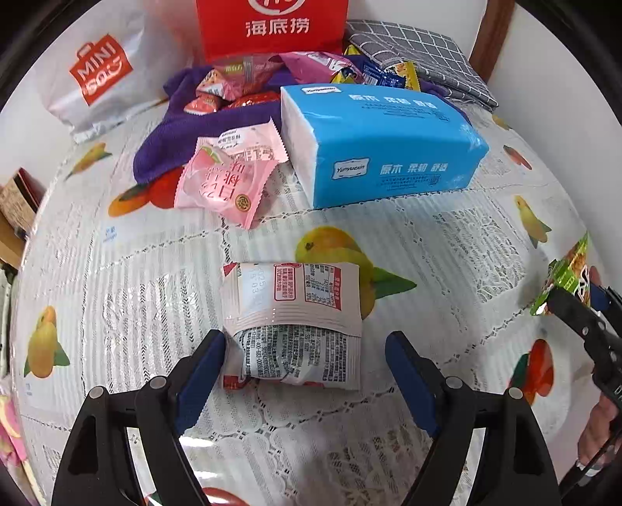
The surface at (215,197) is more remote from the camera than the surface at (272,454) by 4.4 cm.
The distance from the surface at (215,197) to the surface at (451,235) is 16.7 cm.
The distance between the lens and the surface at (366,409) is 10.4 cm.
